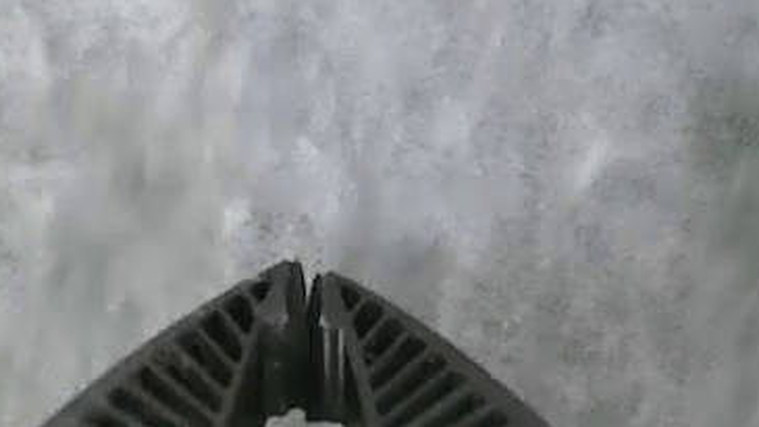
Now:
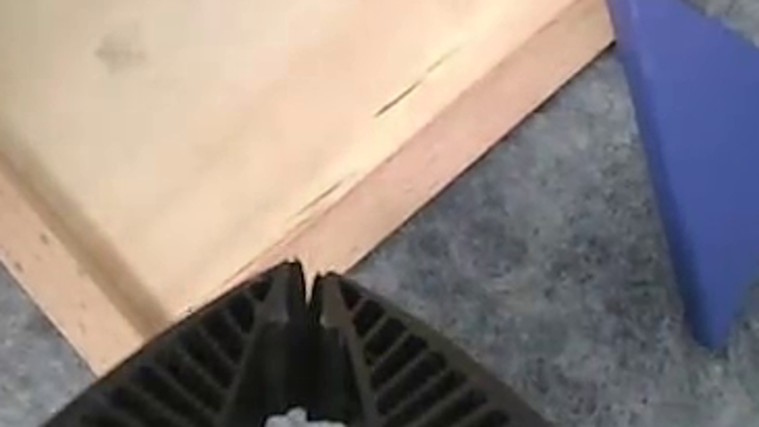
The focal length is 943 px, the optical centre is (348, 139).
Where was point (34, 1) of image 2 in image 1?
out of view
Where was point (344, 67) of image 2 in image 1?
out of view
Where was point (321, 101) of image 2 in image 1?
out of view
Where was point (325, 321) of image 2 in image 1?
on the gripper
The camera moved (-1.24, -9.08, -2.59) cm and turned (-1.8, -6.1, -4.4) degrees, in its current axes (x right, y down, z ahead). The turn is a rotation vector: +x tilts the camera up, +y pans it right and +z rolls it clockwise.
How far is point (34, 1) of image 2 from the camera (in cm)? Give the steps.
Match in image 1: out of view, so can't triangulate
Estimated depth ≈ 16.9 cm
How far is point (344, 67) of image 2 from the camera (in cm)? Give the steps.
Match in image 1: out of view, so can't triangulate
Estimated depth ≈ 16.8 cm
